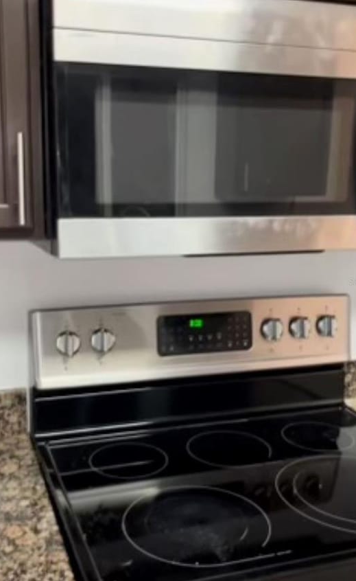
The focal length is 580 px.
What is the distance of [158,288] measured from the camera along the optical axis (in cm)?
134

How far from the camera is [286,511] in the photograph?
990 mm

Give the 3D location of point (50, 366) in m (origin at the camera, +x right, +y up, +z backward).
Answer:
(-0.27, -0.16, -1.21)

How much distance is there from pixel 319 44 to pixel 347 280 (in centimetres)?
66

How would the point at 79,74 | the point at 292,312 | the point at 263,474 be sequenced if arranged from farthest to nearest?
the point at 292,312
the point at 263,474
the point at 79,74

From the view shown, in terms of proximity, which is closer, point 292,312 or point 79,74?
point 79,74

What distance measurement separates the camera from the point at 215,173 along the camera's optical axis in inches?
38.4

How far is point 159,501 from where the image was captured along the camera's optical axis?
102 centimetres

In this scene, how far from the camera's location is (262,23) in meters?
0.94

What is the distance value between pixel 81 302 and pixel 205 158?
1.58 feet

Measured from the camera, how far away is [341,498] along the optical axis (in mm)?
1044

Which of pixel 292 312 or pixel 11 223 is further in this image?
pixel 292 312

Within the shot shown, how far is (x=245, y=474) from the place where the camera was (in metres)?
1.12

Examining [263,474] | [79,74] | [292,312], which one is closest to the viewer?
[79,74]

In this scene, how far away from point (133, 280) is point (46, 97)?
0.50 m

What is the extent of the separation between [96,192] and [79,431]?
0.58m

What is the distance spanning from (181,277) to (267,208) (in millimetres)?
392

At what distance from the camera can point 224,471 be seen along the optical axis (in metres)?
1.14

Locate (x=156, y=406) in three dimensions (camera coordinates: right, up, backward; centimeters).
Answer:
(-5, -26, -131)

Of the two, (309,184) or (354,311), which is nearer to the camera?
(309,184)

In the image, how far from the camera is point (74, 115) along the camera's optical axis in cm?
89

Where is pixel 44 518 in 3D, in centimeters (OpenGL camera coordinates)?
(-22, -38, -95)

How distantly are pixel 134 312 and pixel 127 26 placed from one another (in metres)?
0.60
